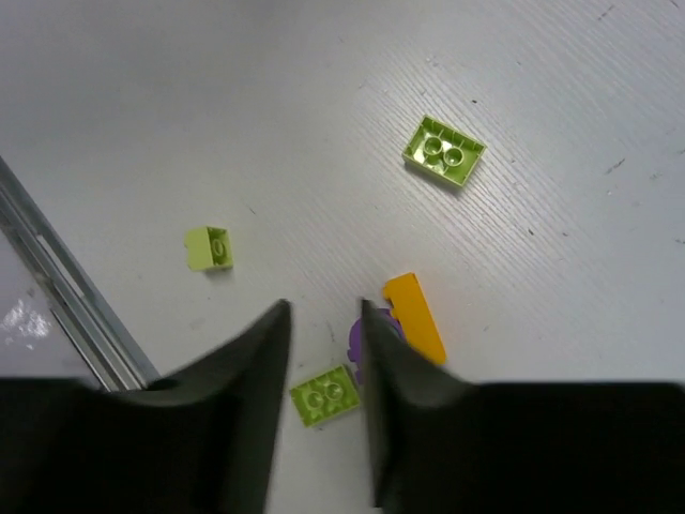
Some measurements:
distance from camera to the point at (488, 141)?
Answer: 12 in
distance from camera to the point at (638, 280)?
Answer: 11 in
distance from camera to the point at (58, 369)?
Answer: 15 in
